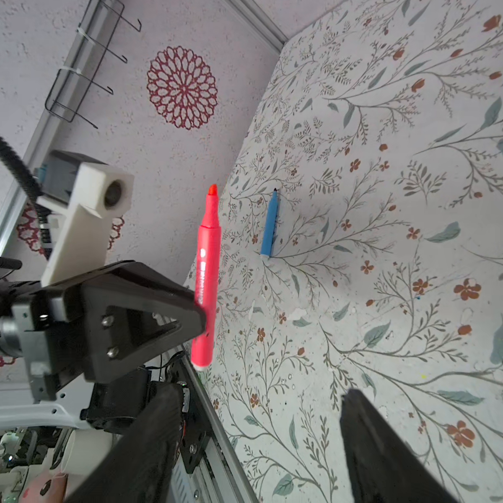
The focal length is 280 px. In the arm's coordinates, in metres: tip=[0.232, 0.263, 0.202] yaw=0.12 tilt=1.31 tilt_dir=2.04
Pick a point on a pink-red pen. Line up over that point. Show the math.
Pink-red pen: pixel (208, 245)
Where the gripper would land: (477, 440)
Error right in the picture: about -0.046 m
Error up in the picture: about 0.091 m
Picture right, in the arm's axes = (cos(yaw), sin(yaw)) = (cos(0.12), sin(0.12)) = (0.993, 0.120)
Picture up, in the arm's axes = (-sin(yaw), cos(yaw)) = (-0.120, 0.993)
Move = error right * picture right + error up * picture up = -0.046 * (0.993, 0.120) + 0.091 * (-0.120, 0.993) = (-0.057, 0.085) m
Goal = tip + move = (0.232, 0.263) + (-0.057, 0.085) = (0.175, 0.348) m
Distance to move = sqrt((-0.057)^2 + 0.085^2) = 0.102 m
Lined up to begin with (within 0.02 m)? 0.102 >= 0.02, so no
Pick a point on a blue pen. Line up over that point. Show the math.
Blue pen: pixel (267, 242)
Where the gripper would land: (477, 440)
Error right in the picture: about -0.181 m
Error up in the picture: about 0.262 m
Picture right, in the arm's axes = (cos(yaw), sin(yaw)) = (cos(0.12), sin(0.12)) = (0.993, 0.120)
Picture up, in the arm's axes = (-sin(yaw), cos(yaw)) = (-0.120, 0.993)
Move = error right * picture right + error up * picture up = -0.181 * (0.993, 0.120) + 0.262 * (-0.120, 0.993) = (-0.211, 0.238) m
Goal = tip + move = (0.232, 0.263) + (-0.211, 0.238) = (0.021, 0.501) m
Distance to move = sqrt((-0.211)^2 + 0.238^2) = 0.318 m
Lined up to begin with (within 0.02 m)? 0.318 >= 0.02, so no
